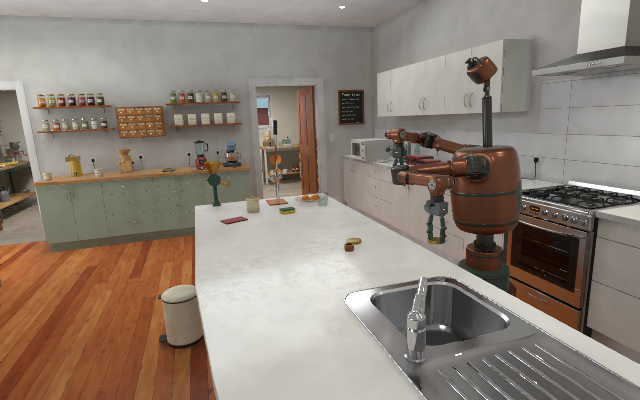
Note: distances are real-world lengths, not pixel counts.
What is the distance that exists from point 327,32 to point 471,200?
464.6cm

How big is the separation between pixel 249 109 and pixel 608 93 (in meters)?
4.394

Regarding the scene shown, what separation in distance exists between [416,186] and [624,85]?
2032 mm

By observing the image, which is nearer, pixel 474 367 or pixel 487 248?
pixel 474 367

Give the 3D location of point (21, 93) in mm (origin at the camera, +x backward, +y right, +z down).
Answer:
(-4884, -3787, -1351)

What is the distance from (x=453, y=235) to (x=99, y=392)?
3090mm

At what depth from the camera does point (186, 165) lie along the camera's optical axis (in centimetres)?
566.6

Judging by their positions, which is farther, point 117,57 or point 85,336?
point 117,57

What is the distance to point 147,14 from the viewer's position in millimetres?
4918

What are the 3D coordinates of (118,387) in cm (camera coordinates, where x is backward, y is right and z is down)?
(-229.5, -120.1, 111.8)

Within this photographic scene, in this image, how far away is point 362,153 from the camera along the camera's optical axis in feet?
17.725

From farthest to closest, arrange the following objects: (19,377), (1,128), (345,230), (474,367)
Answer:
(1,128)
(19,377)
(345,230)
(474,367)

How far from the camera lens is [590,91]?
114.43 inches

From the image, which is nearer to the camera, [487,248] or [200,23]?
[487,248]

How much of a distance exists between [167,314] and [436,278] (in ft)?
6.372

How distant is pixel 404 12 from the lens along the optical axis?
5.248m

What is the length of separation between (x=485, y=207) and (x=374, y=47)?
4.776m

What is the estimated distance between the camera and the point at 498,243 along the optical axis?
3.179 metres

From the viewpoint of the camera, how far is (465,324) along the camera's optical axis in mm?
1358

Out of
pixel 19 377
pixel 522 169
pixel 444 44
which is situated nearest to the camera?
pixel 19 377

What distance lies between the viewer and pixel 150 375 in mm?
2391

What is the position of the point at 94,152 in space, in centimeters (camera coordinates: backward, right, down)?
(-527.1, -308.8, -65.0)

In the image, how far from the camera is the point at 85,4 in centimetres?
441.8
